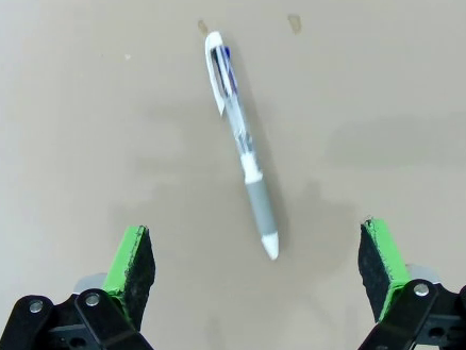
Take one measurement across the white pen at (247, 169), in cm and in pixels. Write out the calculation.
Physical size ≈ 14.4 cm
Edge pixels: (211, 33), (272, 259)
Size in pixels = √((272 − 211)² + (259 − 33)²) = 234 px
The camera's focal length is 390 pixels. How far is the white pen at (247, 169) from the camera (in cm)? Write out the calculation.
Distance from the camera = focal length × physical size / size in pixels = 390 × 14.4 / 234 = 24.0 cm
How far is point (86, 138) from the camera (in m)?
0.247
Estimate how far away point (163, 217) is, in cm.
24.3
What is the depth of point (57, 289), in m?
0.253
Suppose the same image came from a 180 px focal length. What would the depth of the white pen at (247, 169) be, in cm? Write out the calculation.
Distance from the camera = focal length × physical size / size in pixels = 180 × 14.4 / 234 = 11.1 cm
